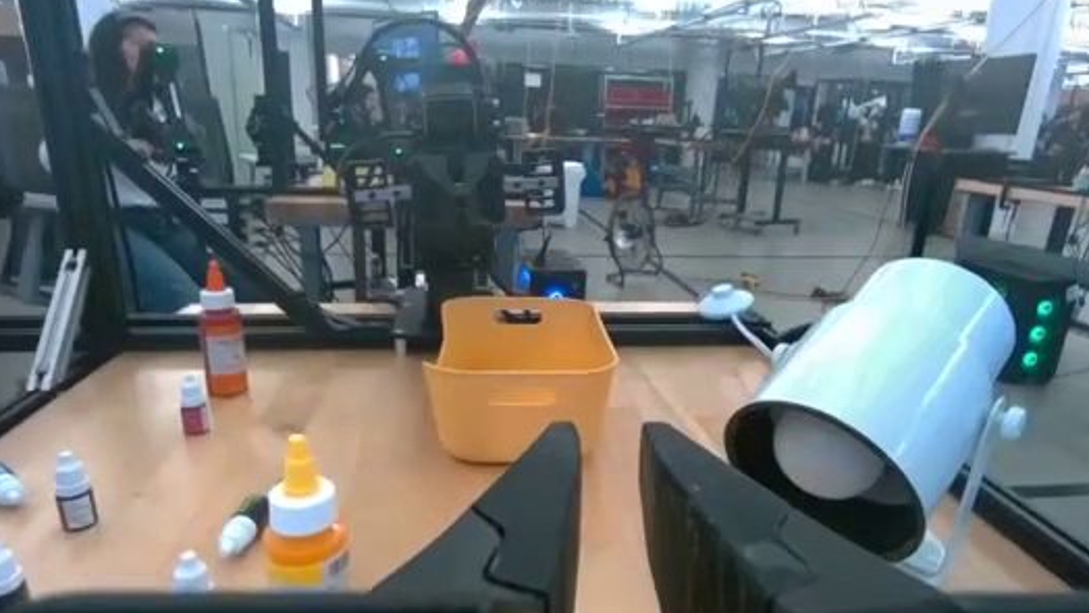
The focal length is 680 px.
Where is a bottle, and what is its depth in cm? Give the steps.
Location: (308, 553)
Edges: (269, 512), (335, 512)
Apparent size = 335 - 269 = 66 px
Physical size ≈ 2.6 cm
Distance from the camera = focal length × physical size / apparent size = 680 × 2.6 / 66 = 26.8 cm
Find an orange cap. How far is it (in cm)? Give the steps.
Location: (298, 466)
Edges: (300, 435), (300, 495)
Apparent size = 495 - 435 = 60 px
Physical size ≈ 2.5 cm
Distance from the camera = focal length × physical size / apparent size = 680 × 2.5 / 60 = 28.3 cm
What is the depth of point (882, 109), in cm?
410.5
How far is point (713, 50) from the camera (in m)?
4.031
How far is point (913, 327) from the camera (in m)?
0.353
